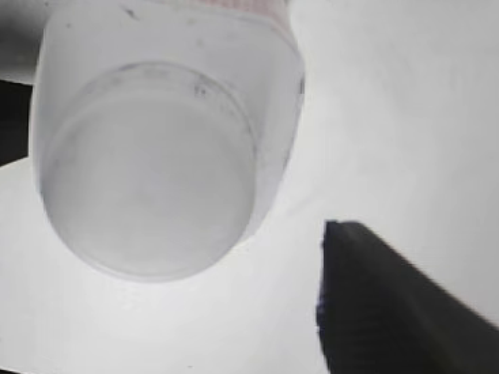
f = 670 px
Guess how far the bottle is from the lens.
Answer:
Close to 5 inches.
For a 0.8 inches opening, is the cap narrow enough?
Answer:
No
